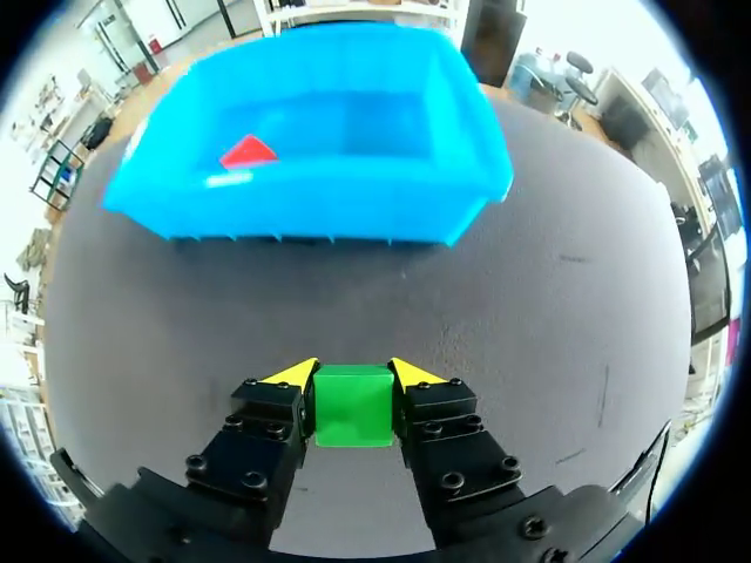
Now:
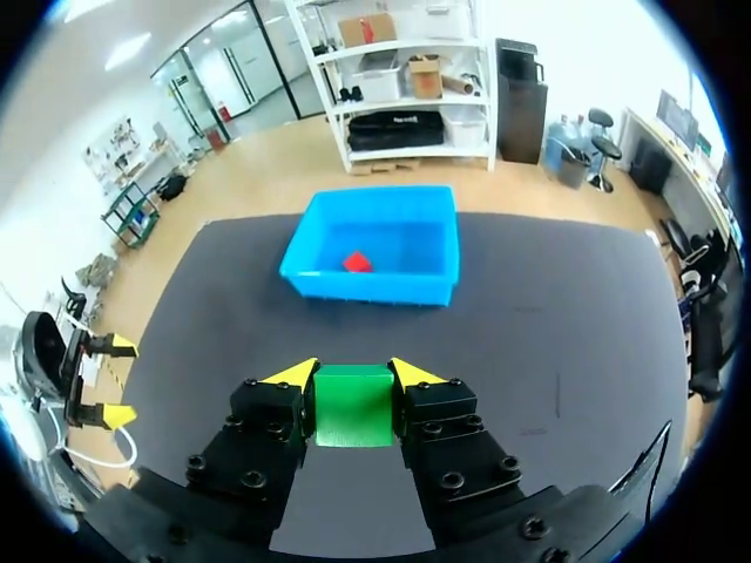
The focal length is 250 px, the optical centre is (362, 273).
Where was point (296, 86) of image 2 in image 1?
[233, 9]
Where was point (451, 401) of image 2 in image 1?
on the gripper
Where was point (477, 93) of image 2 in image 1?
[443, 5]
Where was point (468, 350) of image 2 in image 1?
[495, 340]
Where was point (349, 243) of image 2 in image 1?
[247, 131]
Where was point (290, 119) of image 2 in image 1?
[224, 39]
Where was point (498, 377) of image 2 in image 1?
[540, 387]
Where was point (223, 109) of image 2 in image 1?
[154, 42]
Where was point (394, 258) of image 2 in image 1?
[330, 146]
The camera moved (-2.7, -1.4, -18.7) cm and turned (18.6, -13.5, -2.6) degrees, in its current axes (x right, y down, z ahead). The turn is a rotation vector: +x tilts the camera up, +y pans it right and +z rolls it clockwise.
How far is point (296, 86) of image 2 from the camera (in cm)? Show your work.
Same point in image 1: (233, 9)
Lens distortion: too large to triangulate
Depth by eye ≈ 271.1 cm
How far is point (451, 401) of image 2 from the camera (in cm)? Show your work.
Same point in image 1: it moves with the camera, so can't triangulate
Depth by eye ≈ 6.9 cm
